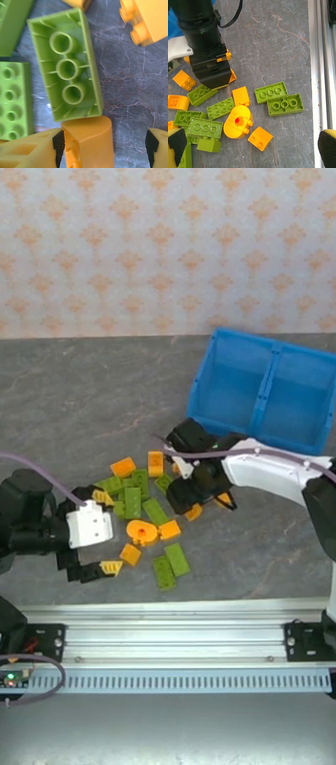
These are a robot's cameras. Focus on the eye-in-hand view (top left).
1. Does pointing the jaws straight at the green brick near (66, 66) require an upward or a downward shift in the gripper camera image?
up
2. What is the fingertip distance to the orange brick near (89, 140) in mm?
14
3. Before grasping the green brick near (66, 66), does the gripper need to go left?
Yes.
